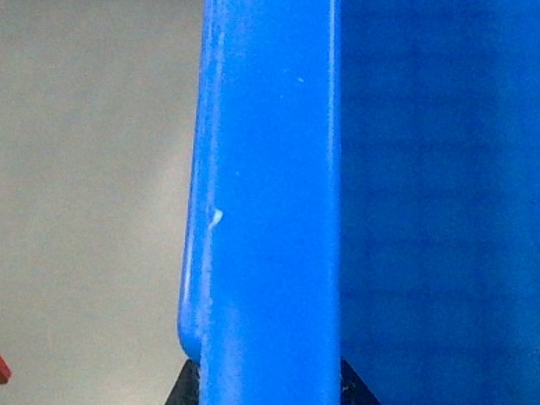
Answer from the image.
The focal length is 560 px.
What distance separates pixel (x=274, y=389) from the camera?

approx. 0.061 m

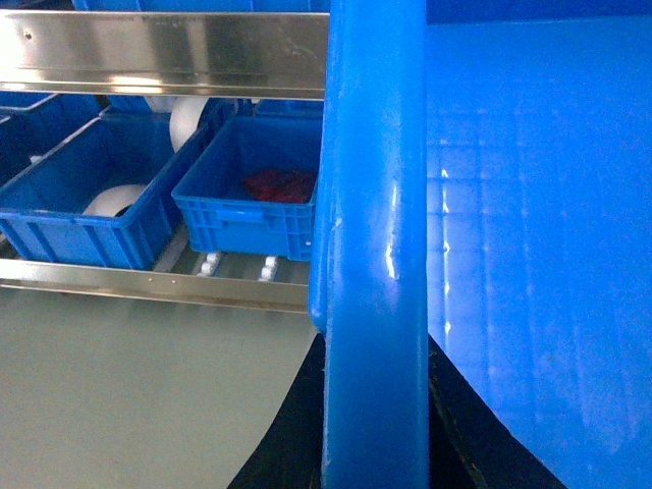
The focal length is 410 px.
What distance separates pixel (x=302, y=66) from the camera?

approx. 0.465 m

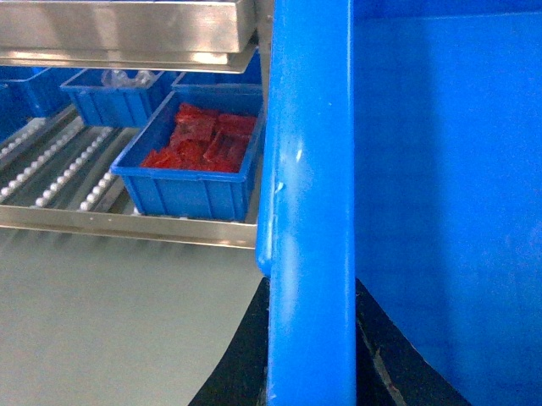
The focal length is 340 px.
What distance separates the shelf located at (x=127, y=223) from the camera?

approx. 1.005 m

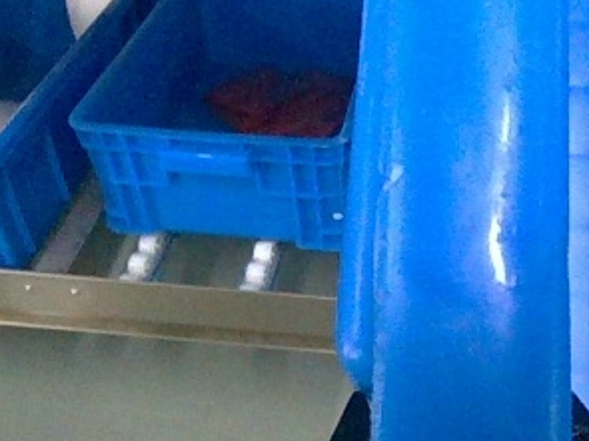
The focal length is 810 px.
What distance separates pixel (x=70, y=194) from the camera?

approx. 1.044 m

